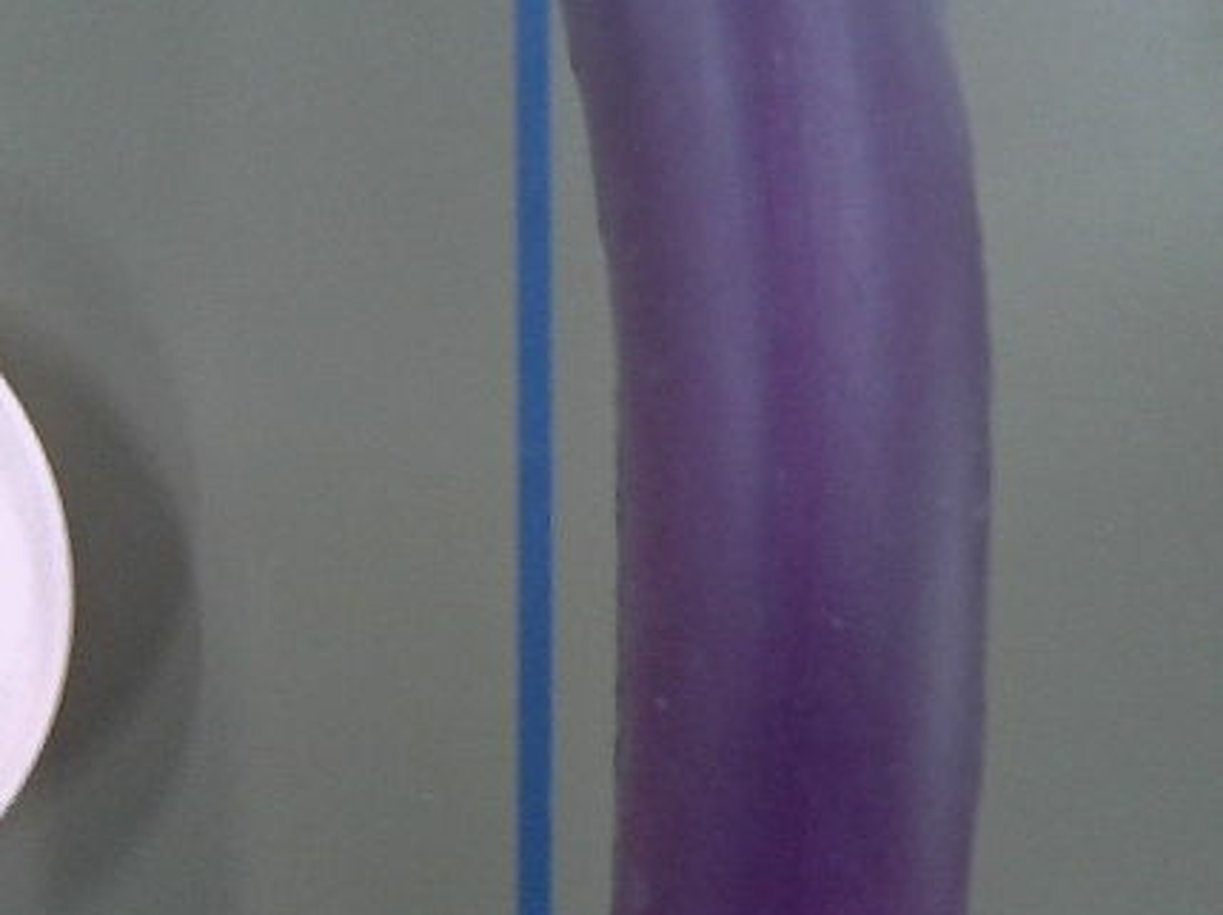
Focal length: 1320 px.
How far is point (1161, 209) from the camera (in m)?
0.376
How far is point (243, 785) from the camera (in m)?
0.376
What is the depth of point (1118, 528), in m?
0.378
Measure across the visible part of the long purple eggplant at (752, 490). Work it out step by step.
Real size ~ 2.4 cm
Opposite edges: (618, 499), (988, 476)
Size in pixels = sqrt((988 - 618)**2 + (499 - 476)**2) = 371 px
